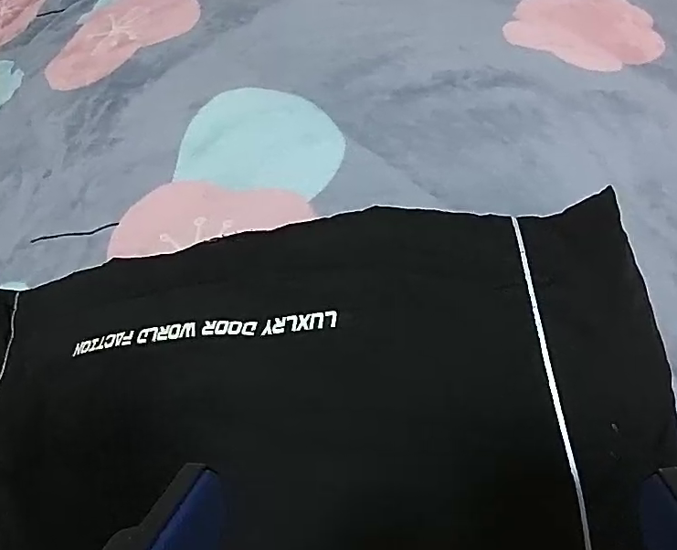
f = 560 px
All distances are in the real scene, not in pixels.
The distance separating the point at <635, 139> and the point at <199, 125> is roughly 38.5 centimetres.
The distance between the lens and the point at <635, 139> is 39.6 centimetres.
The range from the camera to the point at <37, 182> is 54.3 centimetres.
